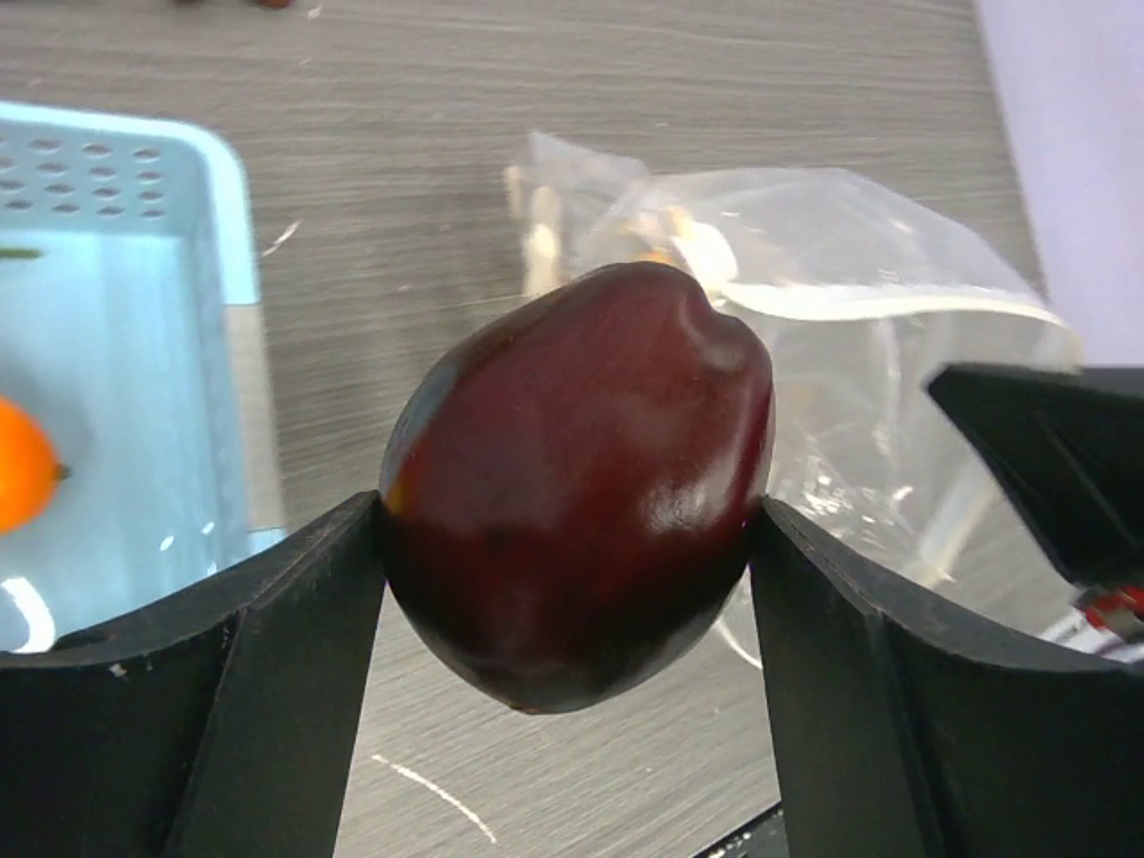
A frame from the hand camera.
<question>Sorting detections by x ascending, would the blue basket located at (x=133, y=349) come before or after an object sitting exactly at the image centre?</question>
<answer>Before.</answer>
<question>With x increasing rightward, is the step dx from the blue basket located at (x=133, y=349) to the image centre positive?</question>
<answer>Yes.</answer>
